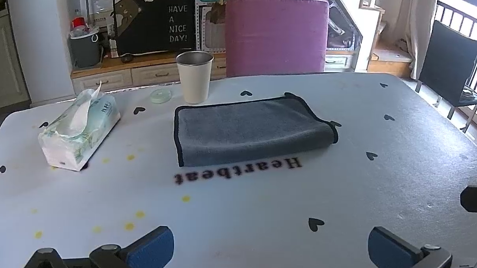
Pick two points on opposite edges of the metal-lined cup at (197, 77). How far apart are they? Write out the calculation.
Real span: about 6.7 cm
Edge pixels: (179, 77), (210, 77)
Span in the image = 210 - 179 = 31 px
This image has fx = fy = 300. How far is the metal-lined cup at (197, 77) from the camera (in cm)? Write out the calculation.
Depth = focal length * real span / span in the image = 300 * 6.7 / 31 = 64.8 cm
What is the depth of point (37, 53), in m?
1.59
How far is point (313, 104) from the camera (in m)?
0.69
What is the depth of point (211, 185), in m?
0.47
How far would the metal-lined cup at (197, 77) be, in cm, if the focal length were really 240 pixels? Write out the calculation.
Depth = focal length * real span / span in the image = 240 * 6.7 / 31 = 51.9 cm
